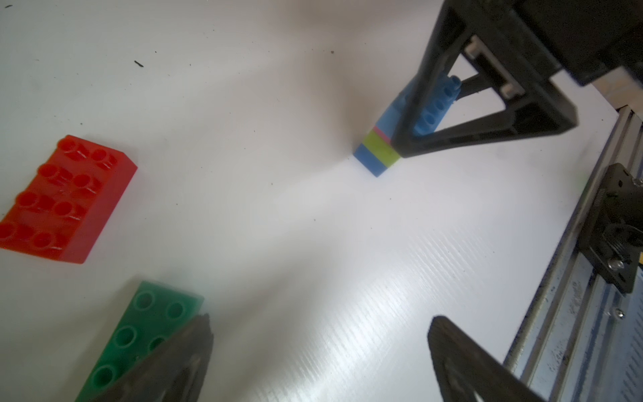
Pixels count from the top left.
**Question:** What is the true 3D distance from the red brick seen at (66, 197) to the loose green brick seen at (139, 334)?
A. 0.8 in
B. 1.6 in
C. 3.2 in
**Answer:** C.

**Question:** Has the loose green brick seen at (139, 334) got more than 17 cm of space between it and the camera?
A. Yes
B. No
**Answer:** B.

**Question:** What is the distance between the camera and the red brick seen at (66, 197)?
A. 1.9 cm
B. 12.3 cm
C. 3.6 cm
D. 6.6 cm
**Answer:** B.

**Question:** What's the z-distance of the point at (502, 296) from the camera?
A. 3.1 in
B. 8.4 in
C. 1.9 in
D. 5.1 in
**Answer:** B.

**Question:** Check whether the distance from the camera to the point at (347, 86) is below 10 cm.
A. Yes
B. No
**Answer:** B.

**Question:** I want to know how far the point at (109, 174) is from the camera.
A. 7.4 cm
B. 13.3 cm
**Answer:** B.

